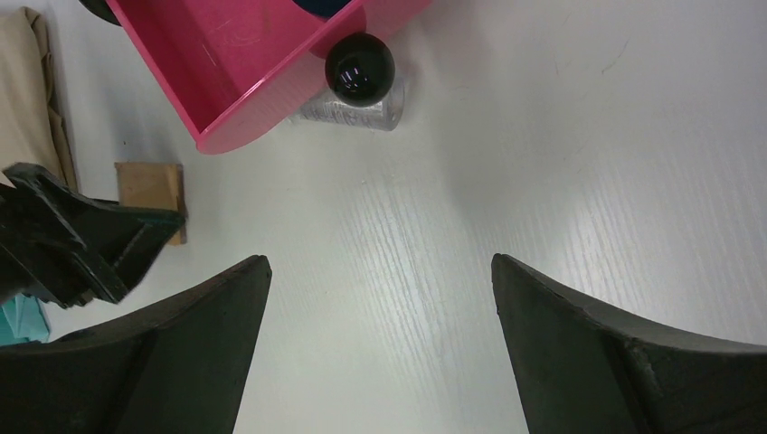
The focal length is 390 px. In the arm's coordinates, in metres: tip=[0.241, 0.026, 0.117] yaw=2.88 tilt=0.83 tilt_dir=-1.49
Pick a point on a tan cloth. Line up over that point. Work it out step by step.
Tan cloth: pixel (33, 139)
Spot straight below the gripper: (439, 225)
Offset right in the picture ≈ -0.360 m
Offset up in the picture ≈ 0.064 m
Picture right, in the arm's axes = (cos(yaw), sin(yaw)) = (cos(2.88), sin(2.88)) = (-0.966, 0.259)
Picture up, in the arm's axes = (-sin(yaw), cos(yaw)) = (-0.259, -0.966)
Move = offset right × picture right + offset up × picture up = -0.360 × (-0.966, 0.259) + 0.064 × (-0.259, -0.966) = (0.331, -0.155) m
Target = tip + move = (0.241, 0.026) + (0.331, -0.155) = (0.572, -0.129) m
Distance to move = √(0.331² + (-0.155)²) = 0.365 m
Lined up before moving (within 0.02 m)? 0.365 ≥ 0.02, so no
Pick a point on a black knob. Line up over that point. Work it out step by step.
Black knob: pixel (360, 61)
Spot straight below the gripper: (439, 225)
Offset right in the picture ≈ -0.013 m
Offset up in the picture ≈ 0.079 m
Picture right, in the arm's axes = (cos(yaw), sin(yaw)) = (cos(2.88), sin(2.88)) = (-0.966, 0.259)
Picture up, in the arm's axes = (-sin(yaw), cos(yaw)) = (-0.259, -0.966)
Move = offset right × picture right + offset up × picture up = -0.013 × (-0.966, 0.259) + 0.079 × (-0.259, -0.966) = (-0.008, -0.080) m
Target = tip + move = (0.241, 0.026) + (-0.008, -0.080) = (0.233, -0.054) m
Distance to move = √((-0.008)² + (-0.080)²) = 0.080 m
Lined up before moving (within 0.02 m)? 0.080 ≥ 0.02, so no
